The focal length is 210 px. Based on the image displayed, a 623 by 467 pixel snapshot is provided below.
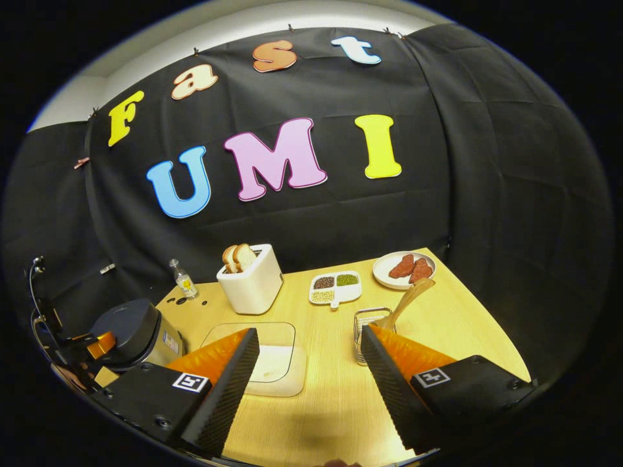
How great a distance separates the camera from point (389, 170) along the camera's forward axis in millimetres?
784

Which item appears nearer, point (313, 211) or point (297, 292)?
point (297, 292)

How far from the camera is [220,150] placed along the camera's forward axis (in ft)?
2.289

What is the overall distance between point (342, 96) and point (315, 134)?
9.61 inches

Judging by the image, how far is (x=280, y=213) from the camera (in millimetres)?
799

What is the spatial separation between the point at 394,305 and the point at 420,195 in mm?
601

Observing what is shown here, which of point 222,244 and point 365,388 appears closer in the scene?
point 365,388

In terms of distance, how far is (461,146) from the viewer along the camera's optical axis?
693 mm

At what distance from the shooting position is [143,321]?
0.276 metres

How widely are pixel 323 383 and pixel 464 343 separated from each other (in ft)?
0.969

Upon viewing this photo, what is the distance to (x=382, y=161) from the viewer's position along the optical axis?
2.527 feet

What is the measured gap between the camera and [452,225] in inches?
33.94

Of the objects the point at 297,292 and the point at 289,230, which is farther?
the point at 289,230

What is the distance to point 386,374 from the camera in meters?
0.079

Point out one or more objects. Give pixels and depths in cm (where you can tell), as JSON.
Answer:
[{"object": "wooden spoon", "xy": [409, 299], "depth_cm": 28.2}, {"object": "white toaster", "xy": [250, 285], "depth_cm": 52.5}, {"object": "wire chopstick holder", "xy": [360, 339]}, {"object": "small bottle", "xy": [184, 282], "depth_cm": 66.2}, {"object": "clear rice container", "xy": [273, 360]}, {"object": "cooker", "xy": [133, 331]}]

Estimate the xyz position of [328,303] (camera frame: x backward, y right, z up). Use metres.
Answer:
(-0.537, 0.046, -0.215)

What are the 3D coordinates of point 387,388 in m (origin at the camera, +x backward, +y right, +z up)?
(-0.072, 0.040, -0.090)

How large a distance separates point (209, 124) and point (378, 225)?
0.850 metres
